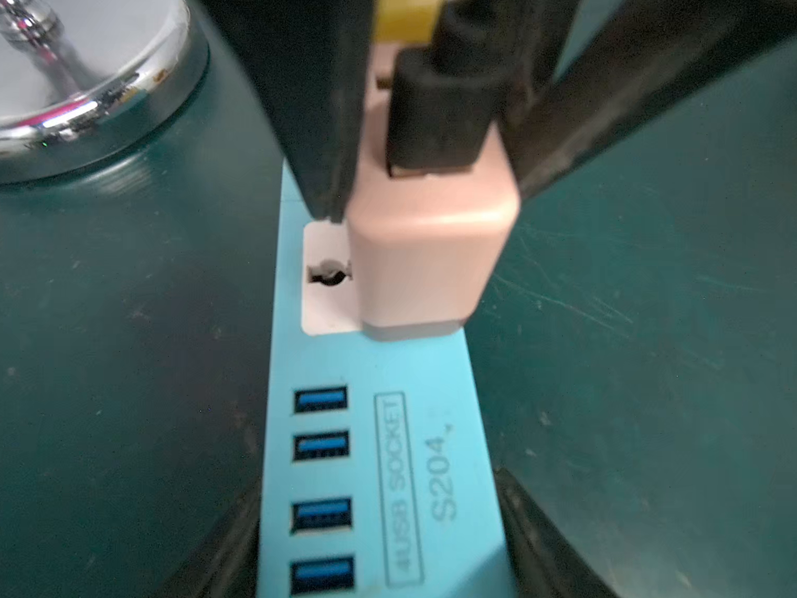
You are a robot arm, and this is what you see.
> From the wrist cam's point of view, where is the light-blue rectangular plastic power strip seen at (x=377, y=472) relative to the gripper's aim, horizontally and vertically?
Jog 0.2 cm left and 2.1 cm up.
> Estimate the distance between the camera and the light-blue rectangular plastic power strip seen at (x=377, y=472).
Looks like 7.6 cm.
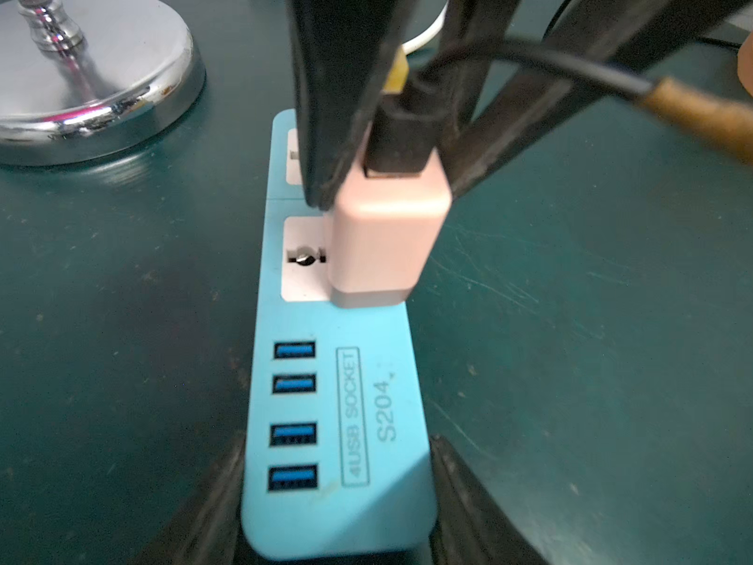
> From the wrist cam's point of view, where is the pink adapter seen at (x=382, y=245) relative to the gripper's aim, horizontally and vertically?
Jog 1.0 cm right and 6.0 cm up.
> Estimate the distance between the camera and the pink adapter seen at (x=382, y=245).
Looks like 7.7 cm.
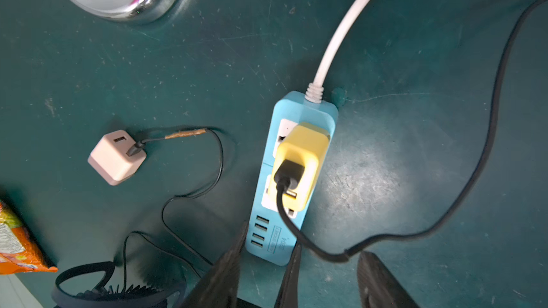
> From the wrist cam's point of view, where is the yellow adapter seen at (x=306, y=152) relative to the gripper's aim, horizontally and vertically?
Jog 0.9 cm right and 2.6 cm up.
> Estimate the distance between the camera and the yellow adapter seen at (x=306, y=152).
Looks like 13.0 cm.
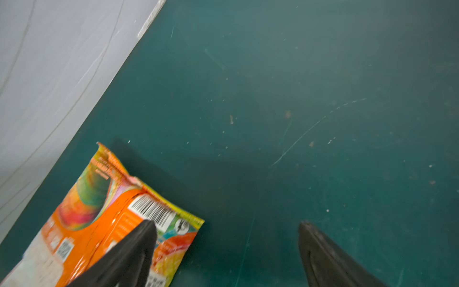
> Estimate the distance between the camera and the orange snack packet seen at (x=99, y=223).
Looks like 12.4 cm.
